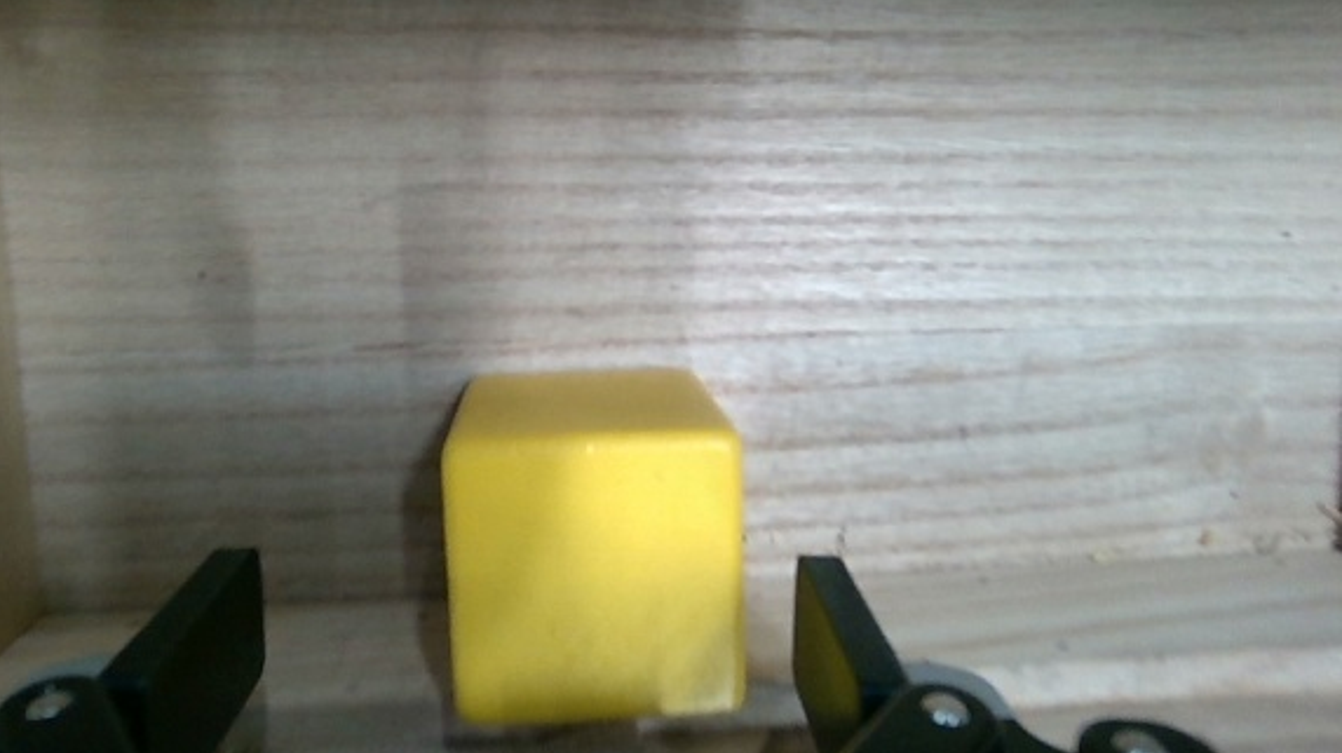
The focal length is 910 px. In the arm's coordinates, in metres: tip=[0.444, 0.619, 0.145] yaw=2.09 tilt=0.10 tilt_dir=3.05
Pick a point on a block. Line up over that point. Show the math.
Block: pixel (592, 573)
Where the gripper would land: (537, 578)
Error right in the image ≈ 0.009 m
Error up in the image ≈ 0.004 m
Image right, in the arm's axes = (cos(yaw), sin(yaw)) = (cos(2.09), sin(2.09)) = (-0.496, 0.868)
Image up, in the arm's axes = (-sin(yaw), cos(yaw)) = (-0.868, -0.496)
Move = error right × image right + error up × image up = 0.009 × (-0.496, 0.868) + 0.004 × (-0.868, -0.496) = (-0.008, 0.006) m
Target = tip + move = (0.444, 0.619) + (-0.008, 0.006) = (0.436, 0.625) m
Length of the move = √((-0.008)² + 0.006²) = 0.010 m
Lined up before moving (within 0.02 m)? 0.010 < 0.02, so yes
